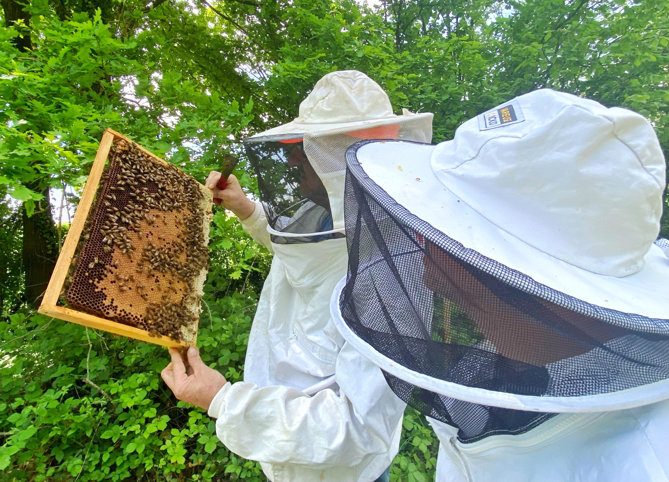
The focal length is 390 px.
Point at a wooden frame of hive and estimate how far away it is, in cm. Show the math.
Pixel: (72, 249)
Opposite edges: (98, 327), (103, 133)
Apparent size = √((103 − 98)² + (327 − 133)²) = 194 px
True size ≈ 37.0 cm
Distance = focal length × true size ÷ apparent size = 390 × 37.0 ÷ 194 = 74.4 cm
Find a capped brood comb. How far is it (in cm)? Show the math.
Pixel: (135, 249)
Opposite edges: (127, 336), (141, 147)
Apparent size = √((141 − 127)² + (336 − 147)²) = 190 px
True size ≈ 41.8 cm
Distance = focal length × true size ÷ apparent size = 390 × 41.8 ÷ 190 = 85.8 cm
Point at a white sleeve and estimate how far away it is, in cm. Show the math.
Pixel: (312, 418)
Opposite edges: (216, 427), (404, 407)
Apparent size = √((404 − 216)² + (427 − 407)²) = 189 px
True size ≈ 34.7 cm
Distance = focal length × true size ÷ apparent size = 390 × 34.7 ÷ 189 = 71.6 cm
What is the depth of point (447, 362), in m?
0.549
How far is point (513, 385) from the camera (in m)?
0.502
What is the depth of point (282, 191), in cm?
112.0
